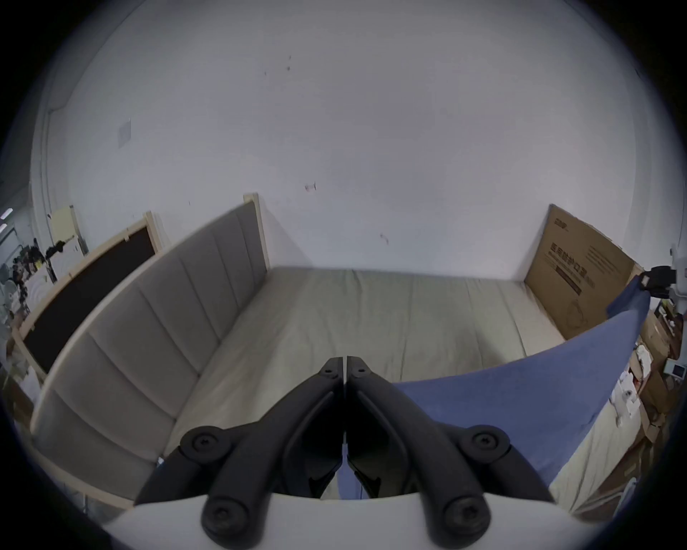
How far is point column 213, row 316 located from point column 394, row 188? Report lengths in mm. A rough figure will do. Approx. 833 millimeters.
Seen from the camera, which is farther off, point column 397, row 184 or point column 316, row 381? Point column 397, row 184.
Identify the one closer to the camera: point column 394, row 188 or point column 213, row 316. Point column 213, row 316.
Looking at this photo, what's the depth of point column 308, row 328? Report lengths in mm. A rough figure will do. Approx. 672 millimeters.
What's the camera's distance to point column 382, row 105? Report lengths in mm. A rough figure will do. Approx. 590 millimeters.
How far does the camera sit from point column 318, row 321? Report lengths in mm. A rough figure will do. Approx. 701 millimeters.
